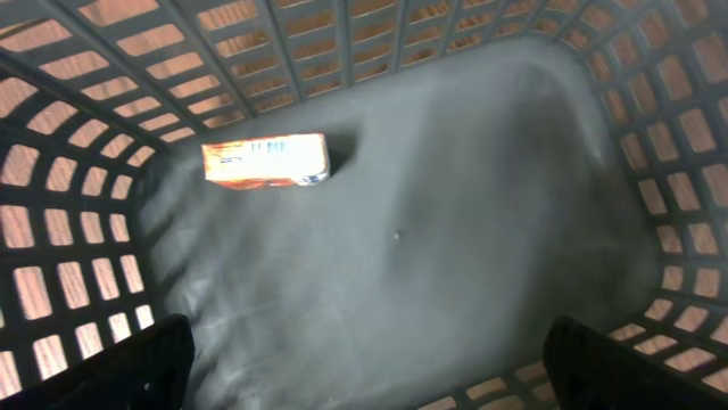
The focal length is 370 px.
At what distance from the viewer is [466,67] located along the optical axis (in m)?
0.294

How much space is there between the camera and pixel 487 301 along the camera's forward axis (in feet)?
0.907

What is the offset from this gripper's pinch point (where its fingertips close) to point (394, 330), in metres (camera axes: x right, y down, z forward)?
(0.021, 0.058, 0.177)

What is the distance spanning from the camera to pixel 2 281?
6.48 inches

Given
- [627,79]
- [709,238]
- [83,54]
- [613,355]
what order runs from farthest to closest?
1. [627,79]
2. [709,238]
3. [83,54]
4. [613,355]

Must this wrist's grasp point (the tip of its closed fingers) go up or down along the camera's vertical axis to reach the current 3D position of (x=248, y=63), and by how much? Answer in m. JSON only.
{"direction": "up", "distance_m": 0.114}

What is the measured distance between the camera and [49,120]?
0.602ft

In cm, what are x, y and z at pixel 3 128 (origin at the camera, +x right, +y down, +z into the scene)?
(-16.7, -3.6, 16.8)

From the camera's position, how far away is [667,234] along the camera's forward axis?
0.879ft

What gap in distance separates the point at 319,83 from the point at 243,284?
154mm

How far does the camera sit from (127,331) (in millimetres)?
224

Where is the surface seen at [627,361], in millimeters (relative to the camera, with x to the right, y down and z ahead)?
(49, 29, 69)

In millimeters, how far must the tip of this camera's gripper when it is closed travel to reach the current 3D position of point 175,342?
47

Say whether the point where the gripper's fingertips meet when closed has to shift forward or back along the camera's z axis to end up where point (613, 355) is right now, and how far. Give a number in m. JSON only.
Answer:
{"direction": "back", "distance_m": 0.024}

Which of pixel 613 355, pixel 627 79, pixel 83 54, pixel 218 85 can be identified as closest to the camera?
pixel 613 355

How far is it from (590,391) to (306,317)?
0.217 metres

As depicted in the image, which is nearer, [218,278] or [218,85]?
[218,85]

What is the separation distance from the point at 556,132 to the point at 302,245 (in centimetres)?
21.9

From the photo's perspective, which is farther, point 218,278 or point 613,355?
point 218,278

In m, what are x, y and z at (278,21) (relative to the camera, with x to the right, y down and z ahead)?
(-0.044, -0.092, 0.184)

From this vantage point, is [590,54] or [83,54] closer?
[83,54]

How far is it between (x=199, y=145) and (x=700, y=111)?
332mm

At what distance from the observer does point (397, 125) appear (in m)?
0.287

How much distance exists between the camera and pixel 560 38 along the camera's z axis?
28.8 cm

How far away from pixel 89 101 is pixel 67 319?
113 millimetres

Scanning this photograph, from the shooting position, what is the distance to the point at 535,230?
284 millimetres

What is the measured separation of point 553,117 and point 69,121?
32.3cm
